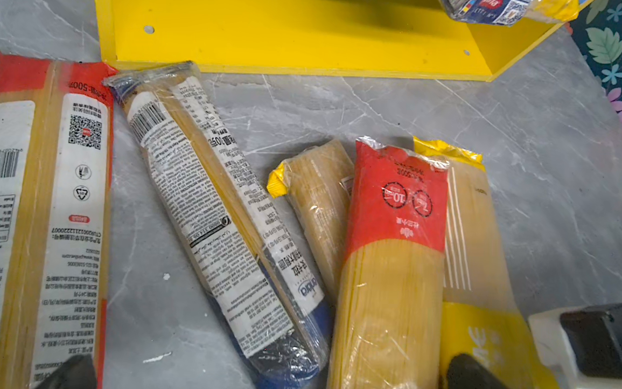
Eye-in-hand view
* **the red-ended bag at (29, 235) camera depth (mm):** 211
* **nearer item, the point at (446, 236) vs the point at (610, 382):** point at (610, 382)
* **viewer distance to the point at (540, 7) (mm):** 312
* **distance the red-ended bag at (29, 235) to the point at (446, 236) (mm):** 319
* **the point at (118, 108) depth from viewpoint (mm):** 298
